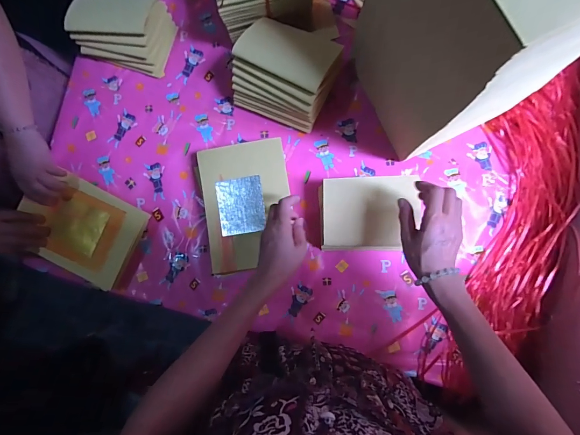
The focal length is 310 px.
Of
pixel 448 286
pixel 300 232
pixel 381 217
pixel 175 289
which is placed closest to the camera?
pixel 448 286

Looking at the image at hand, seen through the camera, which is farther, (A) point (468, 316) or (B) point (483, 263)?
(B) point (483, 263)

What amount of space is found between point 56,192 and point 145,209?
0.515 ft

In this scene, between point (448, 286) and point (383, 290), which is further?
point (383, 290)

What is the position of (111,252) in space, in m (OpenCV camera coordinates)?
(-0.337, 0.067, 0.582)

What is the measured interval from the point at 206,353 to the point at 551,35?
46.7 centimetres

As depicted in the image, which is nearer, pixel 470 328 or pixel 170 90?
pixel 470 328

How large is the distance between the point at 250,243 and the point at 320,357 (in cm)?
23.6

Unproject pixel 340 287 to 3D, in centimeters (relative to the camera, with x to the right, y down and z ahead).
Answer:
(9.5, 13.3, 59.1)

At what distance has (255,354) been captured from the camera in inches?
18.79

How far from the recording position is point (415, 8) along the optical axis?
41.7cm

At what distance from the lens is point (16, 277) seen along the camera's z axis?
4.753 feet

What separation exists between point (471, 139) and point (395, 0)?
0.297 meters

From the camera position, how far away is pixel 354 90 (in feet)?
2.032

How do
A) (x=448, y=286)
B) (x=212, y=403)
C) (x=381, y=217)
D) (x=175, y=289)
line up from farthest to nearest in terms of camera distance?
(x=175, y=289), (x=381, y=217), (x=448, y=286), (x=212, y=403)

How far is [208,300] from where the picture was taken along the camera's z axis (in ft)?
1.989

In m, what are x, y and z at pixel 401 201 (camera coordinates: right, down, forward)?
(0.162, -0.022, 0.463)

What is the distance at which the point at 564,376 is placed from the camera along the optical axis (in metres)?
0.468

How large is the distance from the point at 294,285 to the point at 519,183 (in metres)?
0.451

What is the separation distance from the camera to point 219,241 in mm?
574

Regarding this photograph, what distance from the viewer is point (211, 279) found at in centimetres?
61.0

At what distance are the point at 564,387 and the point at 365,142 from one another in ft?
1.617

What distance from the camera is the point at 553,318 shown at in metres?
0.517
